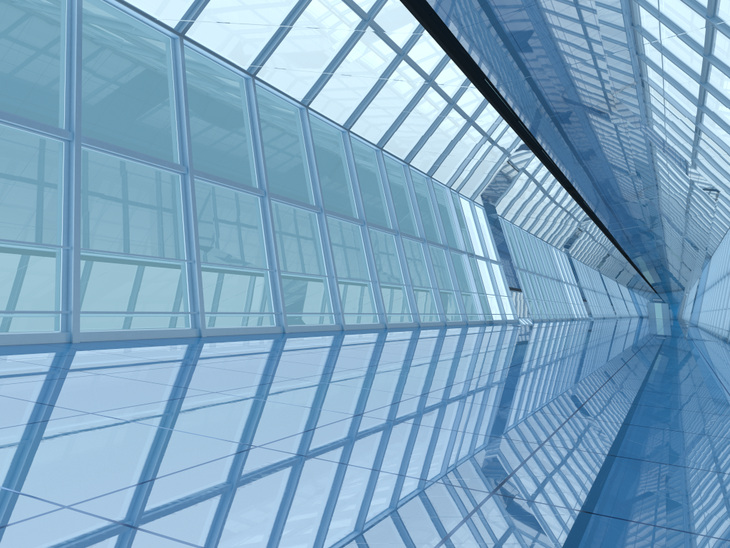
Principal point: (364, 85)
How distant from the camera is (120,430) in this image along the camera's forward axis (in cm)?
270

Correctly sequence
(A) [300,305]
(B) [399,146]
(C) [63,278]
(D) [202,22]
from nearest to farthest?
(C) [63,278]
(D) [202,22]
(B) [399,146]
(A) [300,305]

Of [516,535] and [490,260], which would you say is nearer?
[516,535]

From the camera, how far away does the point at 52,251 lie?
4915cm

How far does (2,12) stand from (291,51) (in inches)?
2237

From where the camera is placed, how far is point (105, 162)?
50684 mm

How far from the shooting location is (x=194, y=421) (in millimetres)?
2974

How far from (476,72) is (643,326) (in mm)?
28466

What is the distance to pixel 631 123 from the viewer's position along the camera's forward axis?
1099cm

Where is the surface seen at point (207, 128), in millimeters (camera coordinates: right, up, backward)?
(-12556, -3435, -48211)

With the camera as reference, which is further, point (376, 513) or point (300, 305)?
point (300, 305)

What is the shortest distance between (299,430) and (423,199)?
3602 centimetres

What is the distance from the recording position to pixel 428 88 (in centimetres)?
943

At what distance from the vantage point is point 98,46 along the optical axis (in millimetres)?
54520

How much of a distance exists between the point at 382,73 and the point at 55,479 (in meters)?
7.48

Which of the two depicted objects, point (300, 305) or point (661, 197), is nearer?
point (661, 197)

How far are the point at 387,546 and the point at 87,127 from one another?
184ft

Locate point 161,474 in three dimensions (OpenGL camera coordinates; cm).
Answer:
(-71, -136, -211)

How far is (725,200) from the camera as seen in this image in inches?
720

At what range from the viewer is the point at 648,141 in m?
12.3

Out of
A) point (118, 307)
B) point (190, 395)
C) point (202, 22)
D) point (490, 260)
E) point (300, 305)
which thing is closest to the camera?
point (190, 395)

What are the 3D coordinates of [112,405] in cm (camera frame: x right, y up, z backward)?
(-135, -171, -322)

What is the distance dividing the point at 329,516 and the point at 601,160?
12632mm
